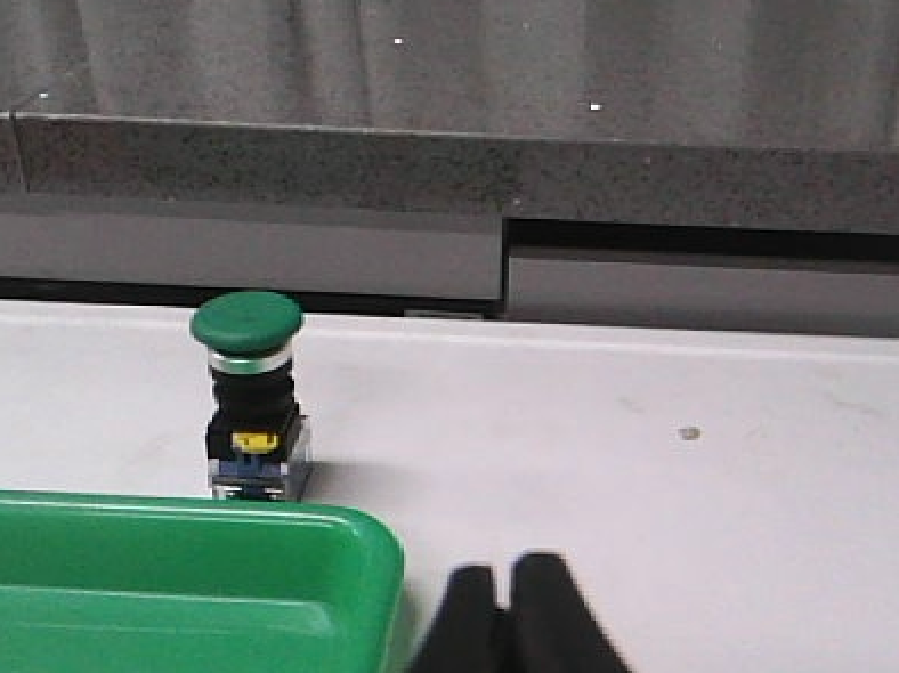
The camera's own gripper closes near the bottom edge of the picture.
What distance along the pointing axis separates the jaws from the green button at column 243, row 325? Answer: It's 26.4 centimetres.
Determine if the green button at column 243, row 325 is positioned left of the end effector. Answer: Yep.
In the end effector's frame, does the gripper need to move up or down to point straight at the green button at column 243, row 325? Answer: It's down.
